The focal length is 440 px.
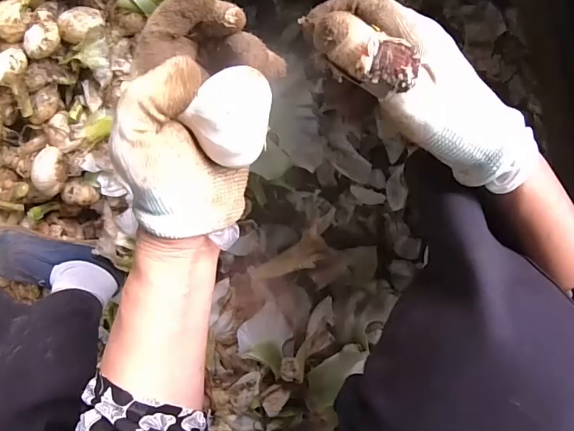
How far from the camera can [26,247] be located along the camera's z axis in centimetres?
50.1

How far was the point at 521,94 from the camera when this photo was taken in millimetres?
428

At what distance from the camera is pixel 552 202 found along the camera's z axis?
219mm

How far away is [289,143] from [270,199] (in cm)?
9.3

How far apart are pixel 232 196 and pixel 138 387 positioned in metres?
0.132

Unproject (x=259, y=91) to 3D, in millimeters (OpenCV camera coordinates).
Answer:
(-14, -64, 221)

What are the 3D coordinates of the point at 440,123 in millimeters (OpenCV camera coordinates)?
(75, -47, 207)

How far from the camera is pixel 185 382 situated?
0.888 feet

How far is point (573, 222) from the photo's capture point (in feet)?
0.741

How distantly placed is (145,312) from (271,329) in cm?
28.2

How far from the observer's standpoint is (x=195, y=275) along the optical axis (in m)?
0.258

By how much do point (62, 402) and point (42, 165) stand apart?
29.3 centimetres

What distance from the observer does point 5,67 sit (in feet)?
1.296

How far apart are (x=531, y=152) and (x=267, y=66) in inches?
6.03

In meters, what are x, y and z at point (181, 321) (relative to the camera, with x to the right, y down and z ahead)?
(-0.064, 0.063, 0.257)

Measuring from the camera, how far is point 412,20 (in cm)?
21.3

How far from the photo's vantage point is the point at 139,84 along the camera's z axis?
198mm

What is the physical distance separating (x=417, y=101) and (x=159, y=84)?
12.4cm
